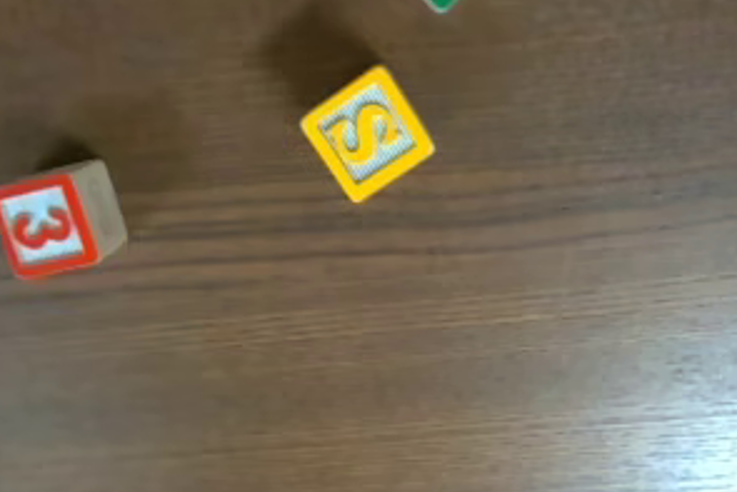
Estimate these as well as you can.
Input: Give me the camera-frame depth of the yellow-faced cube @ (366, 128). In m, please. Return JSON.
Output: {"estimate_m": 0.244}
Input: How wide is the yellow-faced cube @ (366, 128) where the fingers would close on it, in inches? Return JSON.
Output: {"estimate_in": 1.2}
